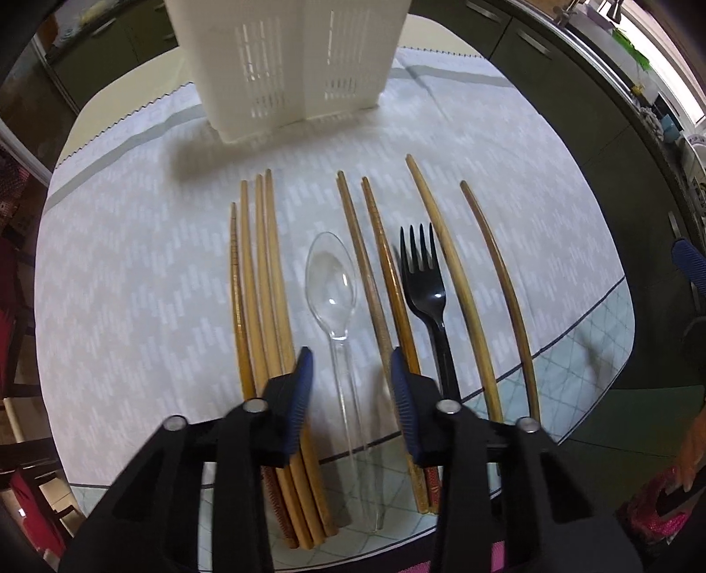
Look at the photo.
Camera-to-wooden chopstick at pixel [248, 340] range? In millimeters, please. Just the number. 142
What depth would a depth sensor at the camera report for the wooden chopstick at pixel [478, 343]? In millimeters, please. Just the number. 156
